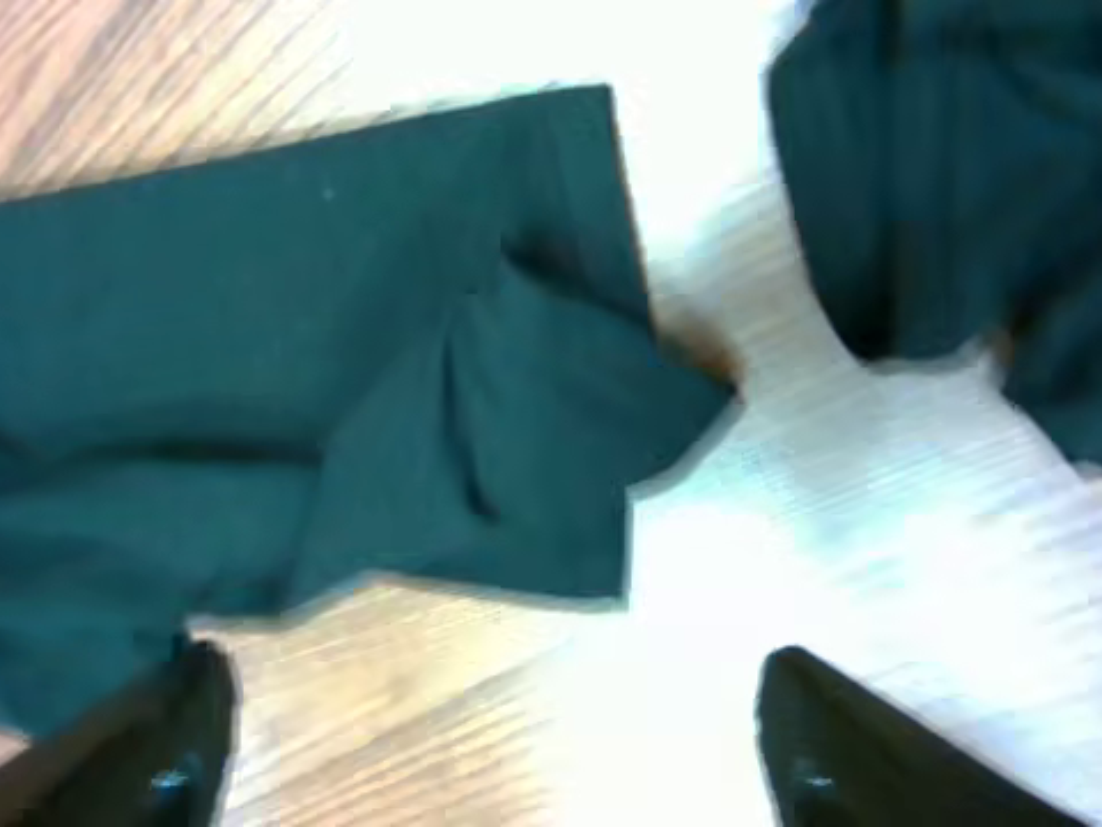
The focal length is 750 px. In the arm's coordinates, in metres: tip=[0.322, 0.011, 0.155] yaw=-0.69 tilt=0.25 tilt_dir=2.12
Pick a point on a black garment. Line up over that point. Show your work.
Black garment: at (171, 393)
Spot straight below the gripper: (613, 348)
Gap right in the image ≈ -0.174 m
Gap up in the image ≈ -0.031 m
Image right, in the arm's axes = (cos(yaw), sin(yaw)) = (cos(-0.69), sin(-0.69)) = (0.771, -0.637)
Image up, in the arm's axes = (-sin(yaw), cos(yaw)) = (0.637, 0.771)
Move = gap right × image right + gap up × image up = -0.174 × (0.771, -0.637) + (-0.031) × (0.637, 0.771) = (-0.154, 0.087) m
Target = tip + move = (0.322, 0.011) + (-0.154, 0.087) = (0.168, 0.098) m
Distance to move = √((-0.154)² + 0.087²) = 0.177 m
Lined up before moving (within 0.02 m)? 0.177 ≥ 0.02, so no
